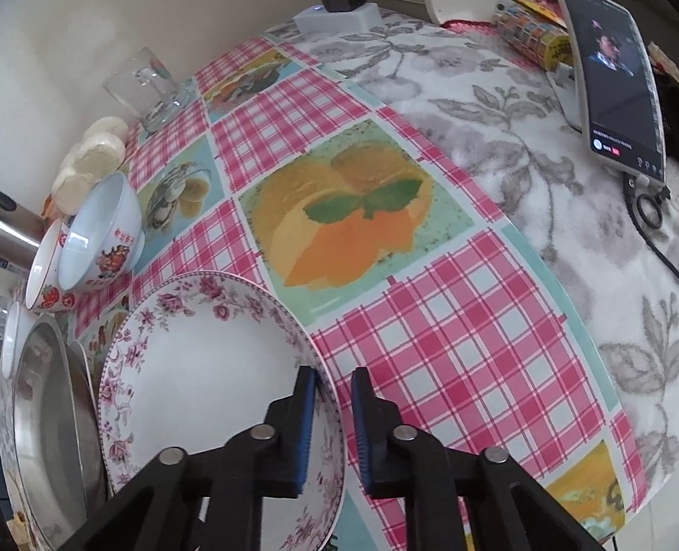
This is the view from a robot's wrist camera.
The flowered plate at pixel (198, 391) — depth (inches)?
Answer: 6.0
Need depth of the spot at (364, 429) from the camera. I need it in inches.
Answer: 3.1
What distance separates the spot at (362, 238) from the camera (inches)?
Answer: 6.4
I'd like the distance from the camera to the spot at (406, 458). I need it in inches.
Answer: 2.6
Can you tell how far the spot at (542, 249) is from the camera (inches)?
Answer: 5.1
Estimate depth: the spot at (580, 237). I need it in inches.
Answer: 4.9
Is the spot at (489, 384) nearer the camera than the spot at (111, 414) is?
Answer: yep
